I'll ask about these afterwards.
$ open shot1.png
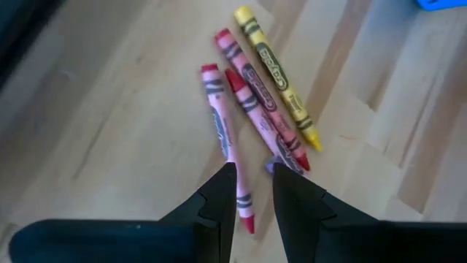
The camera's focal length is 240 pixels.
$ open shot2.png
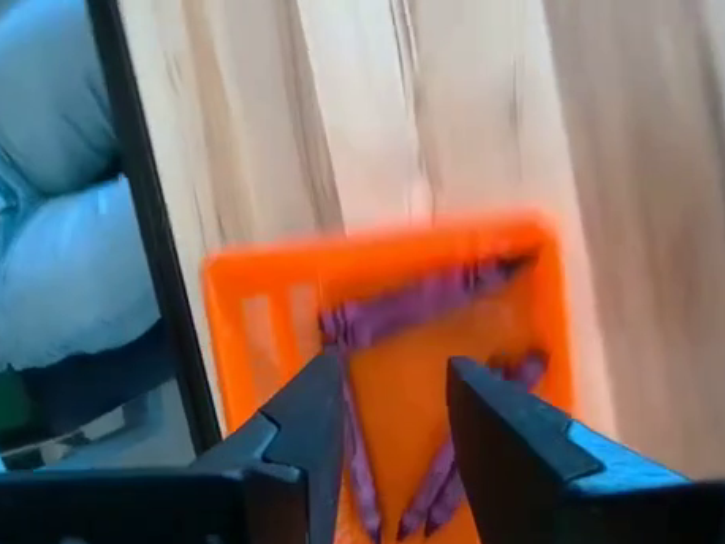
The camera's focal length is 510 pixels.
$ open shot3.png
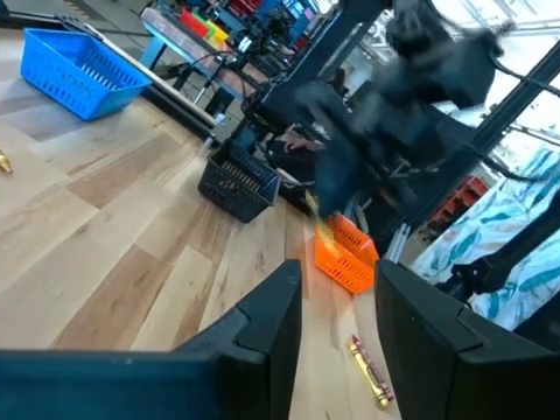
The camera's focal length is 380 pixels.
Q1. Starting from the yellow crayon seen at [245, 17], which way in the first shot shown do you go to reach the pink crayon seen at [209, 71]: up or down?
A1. down

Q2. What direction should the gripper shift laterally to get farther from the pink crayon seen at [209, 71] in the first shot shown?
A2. right

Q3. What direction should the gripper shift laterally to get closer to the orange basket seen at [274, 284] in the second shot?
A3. left

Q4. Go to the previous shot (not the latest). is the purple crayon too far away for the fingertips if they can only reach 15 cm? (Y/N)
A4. N

